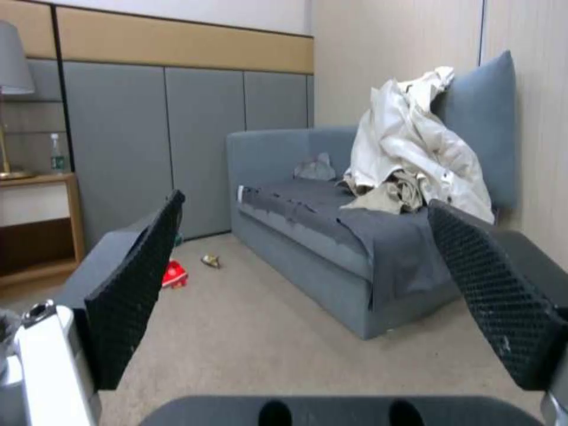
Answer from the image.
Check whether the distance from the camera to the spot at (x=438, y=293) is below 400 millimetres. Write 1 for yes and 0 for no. 0
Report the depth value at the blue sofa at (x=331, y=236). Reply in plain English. The blue sofa at (x=331, y=236) sits about 975 millimetres away.
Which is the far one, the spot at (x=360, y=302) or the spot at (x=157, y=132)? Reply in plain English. The spot at (x=157, y=132), by depth.
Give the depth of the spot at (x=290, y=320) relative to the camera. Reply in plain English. Its depth is about 1045 millimetres.
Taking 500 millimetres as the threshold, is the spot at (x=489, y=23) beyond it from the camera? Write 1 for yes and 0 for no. 1
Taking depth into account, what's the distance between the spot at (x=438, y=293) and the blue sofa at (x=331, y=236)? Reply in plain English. I'd say 416 millimetres.
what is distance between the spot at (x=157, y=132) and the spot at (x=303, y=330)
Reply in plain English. About 1259 millimetres.
